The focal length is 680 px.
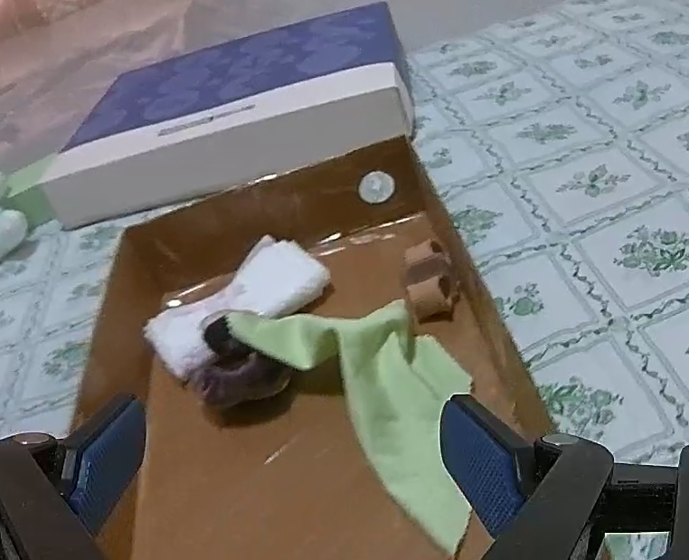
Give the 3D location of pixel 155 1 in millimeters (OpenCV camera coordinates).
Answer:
(-470, -702, 1562)

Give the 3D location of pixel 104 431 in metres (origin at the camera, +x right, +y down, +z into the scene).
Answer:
(-0.044, 0.029, 0.119)

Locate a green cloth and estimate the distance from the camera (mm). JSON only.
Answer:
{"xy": [385, 370], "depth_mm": 343}

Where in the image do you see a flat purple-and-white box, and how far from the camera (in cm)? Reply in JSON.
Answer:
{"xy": [240, 112], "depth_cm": 58.8}

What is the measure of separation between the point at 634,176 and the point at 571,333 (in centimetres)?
15.8

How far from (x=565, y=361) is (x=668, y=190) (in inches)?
6.56

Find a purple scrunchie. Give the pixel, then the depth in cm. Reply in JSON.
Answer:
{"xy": [240, 374], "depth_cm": 36.7}

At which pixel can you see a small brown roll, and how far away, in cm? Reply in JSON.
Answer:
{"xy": [431, 284], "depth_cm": 38.9}

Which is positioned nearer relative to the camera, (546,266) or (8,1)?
(546,266)

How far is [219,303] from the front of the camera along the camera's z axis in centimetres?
44.5

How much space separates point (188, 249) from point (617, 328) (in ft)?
0.981

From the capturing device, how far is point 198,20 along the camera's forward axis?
3.669 feet

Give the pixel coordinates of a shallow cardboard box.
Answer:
(502, 347)

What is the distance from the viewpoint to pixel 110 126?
657mm

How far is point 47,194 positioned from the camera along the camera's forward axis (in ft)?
2.021

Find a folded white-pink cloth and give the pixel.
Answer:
[245,294]

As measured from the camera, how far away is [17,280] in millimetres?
590

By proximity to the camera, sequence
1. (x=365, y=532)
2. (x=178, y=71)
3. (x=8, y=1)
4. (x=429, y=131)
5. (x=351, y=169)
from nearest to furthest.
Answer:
(x=365, y=532) → (x=351, y=169) → (x=429, y=131) → (x=178, y=71) → (x=8, y=1)

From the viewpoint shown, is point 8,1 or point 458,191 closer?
point 458,191

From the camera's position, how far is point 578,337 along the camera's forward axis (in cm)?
35.7

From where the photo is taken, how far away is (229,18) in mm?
1078

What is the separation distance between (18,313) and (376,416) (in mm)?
370

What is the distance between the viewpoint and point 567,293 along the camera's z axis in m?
0.386
